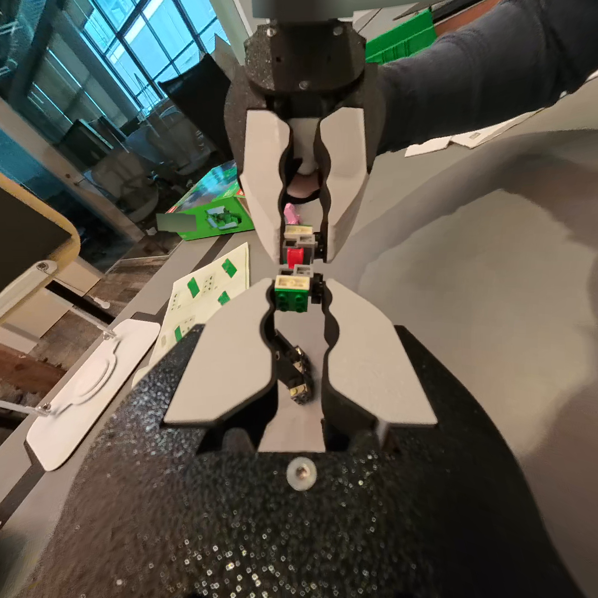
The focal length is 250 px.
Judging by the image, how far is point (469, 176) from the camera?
0.32 metres

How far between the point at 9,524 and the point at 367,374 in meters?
0.49

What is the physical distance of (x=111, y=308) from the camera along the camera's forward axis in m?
2.49

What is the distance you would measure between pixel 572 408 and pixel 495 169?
0.28 m

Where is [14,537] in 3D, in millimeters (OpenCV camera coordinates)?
(-320, 268, 283)

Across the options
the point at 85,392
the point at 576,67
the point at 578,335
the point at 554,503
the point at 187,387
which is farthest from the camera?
the point at 85,392

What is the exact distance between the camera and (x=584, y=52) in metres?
0.21

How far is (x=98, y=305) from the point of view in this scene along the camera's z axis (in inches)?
103.92

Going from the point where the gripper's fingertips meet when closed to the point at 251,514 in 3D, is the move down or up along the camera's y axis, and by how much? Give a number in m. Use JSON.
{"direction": "down", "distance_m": 0.047}

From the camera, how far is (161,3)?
3.59 m

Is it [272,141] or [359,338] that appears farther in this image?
[272,141]

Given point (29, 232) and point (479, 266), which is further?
point (29, 232)

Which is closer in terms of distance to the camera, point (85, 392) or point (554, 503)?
point (554, 503)

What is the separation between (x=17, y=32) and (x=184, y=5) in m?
2.36

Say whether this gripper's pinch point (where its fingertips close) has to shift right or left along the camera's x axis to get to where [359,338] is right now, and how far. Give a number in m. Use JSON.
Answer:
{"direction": "right", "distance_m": 0.021}

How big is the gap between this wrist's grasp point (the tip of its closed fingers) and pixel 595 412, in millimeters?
188

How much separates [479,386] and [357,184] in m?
0.16

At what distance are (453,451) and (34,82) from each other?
664.5cm

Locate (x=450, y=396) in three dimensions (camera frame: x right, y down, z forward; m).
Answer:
(0.042, 0.027, 0.069)

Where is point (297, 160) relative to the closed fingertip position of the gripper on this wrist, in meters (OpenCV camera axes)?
(-0.002, -0.092, 0.039)

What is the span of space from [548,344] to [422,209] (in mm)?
208

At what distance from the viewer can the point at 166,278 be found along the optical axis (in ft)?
1.82

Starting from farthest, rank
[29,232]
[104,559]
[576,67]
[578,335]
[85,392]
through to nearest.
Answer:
[85,392] → [29,232] → [576,67] → [578,335] → [104,559]

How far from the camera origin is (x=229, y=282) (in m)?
0.42

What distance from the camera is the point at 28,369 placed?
5.935ft

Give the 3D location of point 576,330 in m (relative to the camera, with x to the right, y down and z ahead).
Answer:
(0.193, 0.022, 0.174)

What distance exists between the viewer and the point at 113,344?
1.479 ft
